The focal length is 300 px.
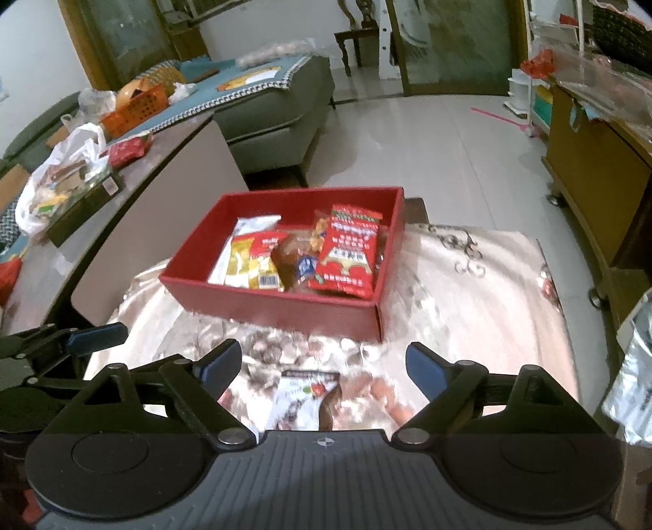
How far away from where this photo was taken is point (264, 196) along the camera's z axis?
0.434 meters

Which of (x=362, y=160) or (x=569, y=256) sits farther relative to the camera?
(x=362, y=160)

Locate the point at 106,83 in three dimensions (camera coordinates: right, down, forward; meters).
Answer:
(-1.692, -1.493, 1.536)

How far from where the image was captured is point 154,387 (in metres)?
0.077

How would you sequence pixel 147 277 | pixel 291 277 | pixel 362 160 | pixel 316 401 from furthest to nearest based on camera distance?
pixel 362 160
pixel 147 277
pixel 291 277
pixel 316 401

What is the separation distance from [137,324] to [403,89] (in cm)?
175.7

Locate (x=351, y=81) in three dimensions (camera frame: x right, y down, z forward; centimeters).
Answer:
(20.0, -145.4, 193.8)

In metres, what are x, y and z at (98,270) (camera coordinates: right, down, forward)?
(-0.366, -0.009, 0.392)

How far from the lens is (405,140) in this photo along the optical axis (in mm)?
1126

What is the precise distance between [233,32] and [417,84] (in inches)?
85.01

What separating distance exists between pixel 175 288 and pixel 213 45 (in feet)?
10.905

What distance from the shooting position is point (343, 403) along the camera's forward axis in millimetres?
271

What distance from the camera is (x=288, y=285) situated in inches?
13.58

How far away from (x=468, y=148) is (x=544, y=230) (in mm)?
489

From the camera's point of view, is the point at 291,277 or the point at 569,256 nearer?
the point at 291,277

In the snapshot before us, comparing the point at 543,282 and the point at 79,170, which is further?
the point at 79,170

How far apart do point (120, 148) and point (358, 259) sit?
2.259 feet

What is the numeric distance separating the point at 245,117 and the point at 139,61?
1.755m

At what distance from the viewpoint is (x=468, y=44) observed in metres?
1.187

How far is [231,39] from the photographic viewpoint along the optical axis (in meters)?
2.311

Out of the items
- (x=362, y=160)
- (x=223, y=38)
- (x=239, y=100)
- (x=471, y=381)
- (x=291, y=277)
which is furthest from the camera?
(x=223, y=38)

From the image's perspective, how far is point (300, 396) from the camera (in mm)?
278

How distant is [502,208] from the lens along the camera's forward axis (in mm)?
754
